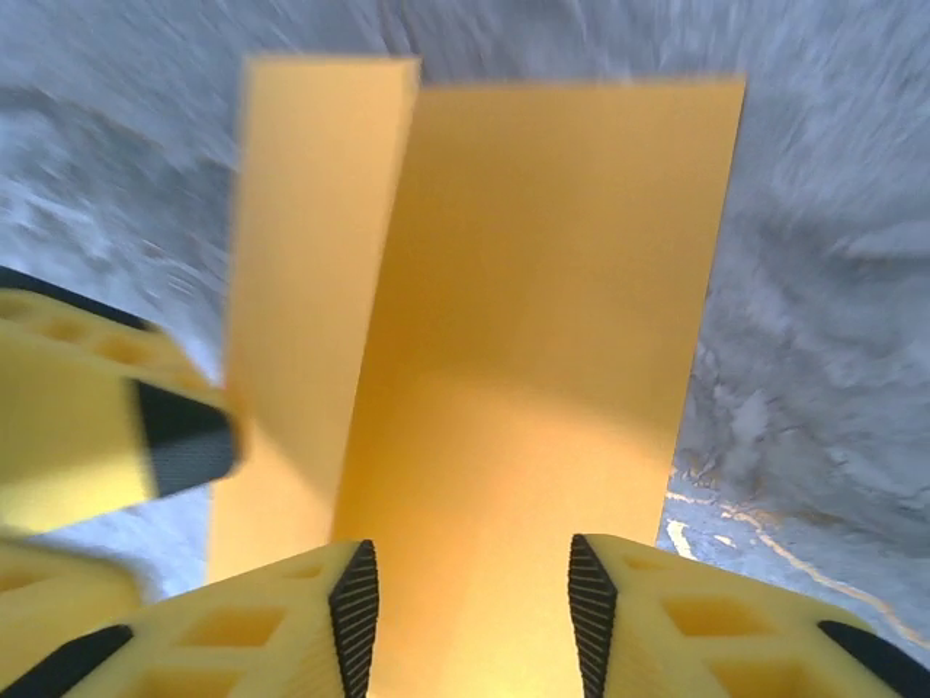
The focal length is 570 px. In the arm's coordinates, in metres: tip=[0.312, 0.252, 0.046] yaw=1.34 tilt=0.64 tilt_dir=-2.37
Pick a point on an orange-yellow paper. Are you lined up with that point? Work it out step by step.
Orange-yellow paper: at (515, 418)
Spot straight below the gripper: (566, 489)
Offset right in the picture ≈ -0.013 m
Offset up in the picture ≈ 0.015 m
Picture right, in the arm's axes = (cos(yaw), sin(yaw)) = (cos(1.34), sin(1.34)) = (0.229, 0.973)
Picture up, in the arm's axes = (-sin(yaw), cos(yaw)) = (-0.973, 0.229)
Move = offset right * picture right + offset up * picture up = -0.013 * (0.229, 0.973) + 0.015 * (-0.973, 0.229) = (-0.018, -0.009) m
Target = tip + move = (0.312, 0.252) + (-0.018, -0.009) = (0.294, 0.243) m
Length of the move = sqrt((-0.018)^2 + (-0.009)^2) = 0.02012 m
Lined up (within 0.02 m)? 0.02012 >= 0.02, so no
